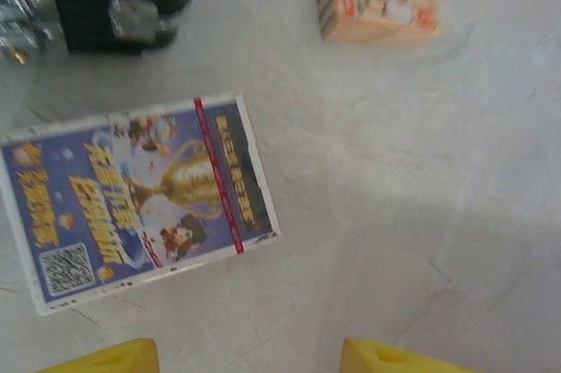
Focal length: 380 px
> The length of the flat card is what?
87mm.
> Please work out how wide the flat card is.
58mm.
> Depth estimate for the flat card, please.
130mm.
